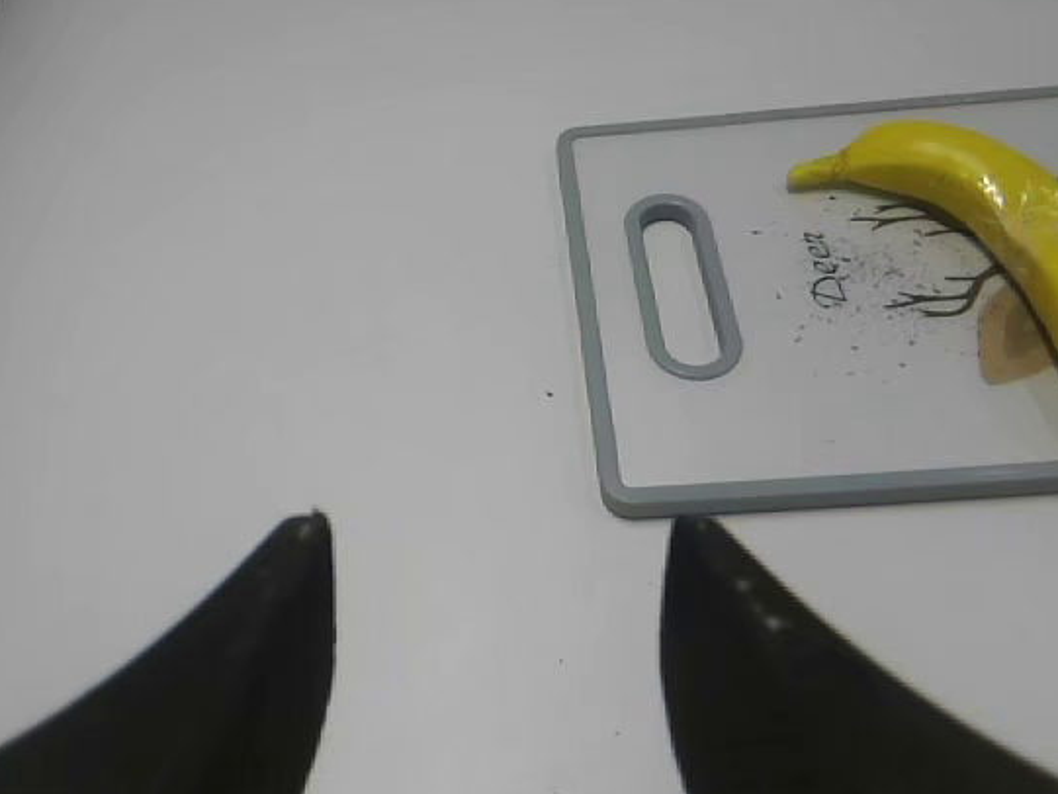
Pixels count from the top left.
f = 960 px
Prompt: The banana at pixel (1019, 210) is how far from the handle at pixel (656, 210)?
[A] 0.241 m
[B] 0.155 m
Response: [B] 0.155 m

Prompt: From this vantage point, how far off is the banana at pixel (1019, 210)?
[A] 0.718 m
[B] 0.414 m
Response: [B] 0.414 m

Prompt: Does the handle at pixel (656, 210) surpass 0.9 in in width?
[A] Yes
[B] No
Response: [A] Yes

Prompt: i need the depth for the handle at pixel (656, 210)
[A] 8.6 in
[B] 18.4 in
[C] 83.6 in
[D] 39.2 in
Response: [B] 18.4 in

